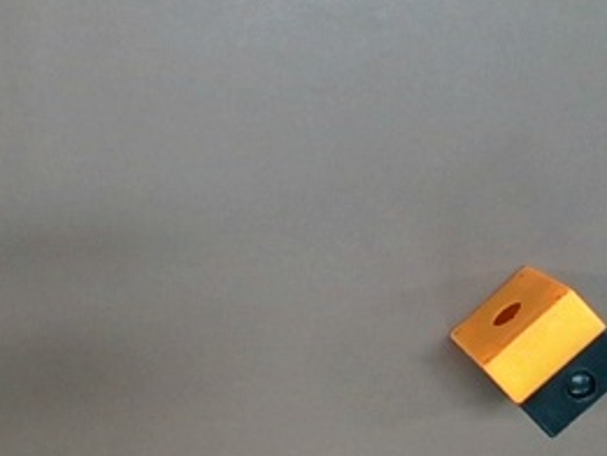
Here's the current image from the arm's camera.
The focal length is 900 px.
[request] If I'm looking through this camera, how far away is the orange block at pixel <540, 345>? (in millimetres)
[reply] 572 millimetres from the camera.
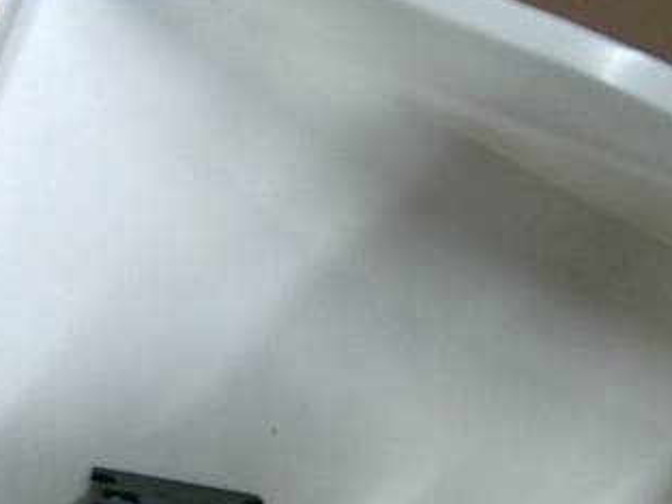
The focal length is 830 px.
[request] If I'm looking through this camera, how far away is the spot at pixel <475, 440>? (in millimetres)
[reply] 164 millimetres from the camera.
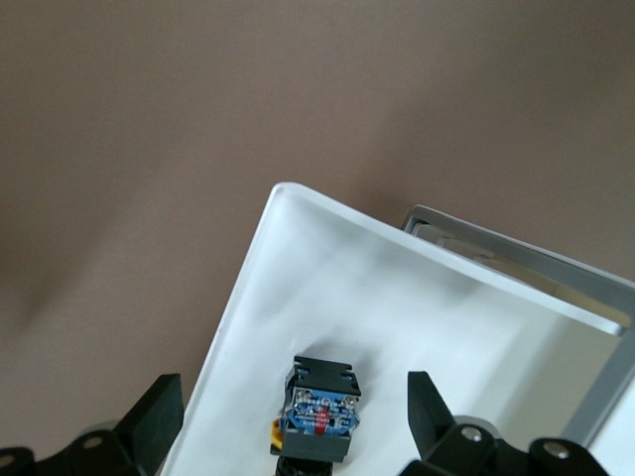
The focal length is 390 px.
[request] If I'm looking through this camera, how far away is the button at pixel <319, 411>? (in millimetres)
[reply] 187 millimetres from the camera.
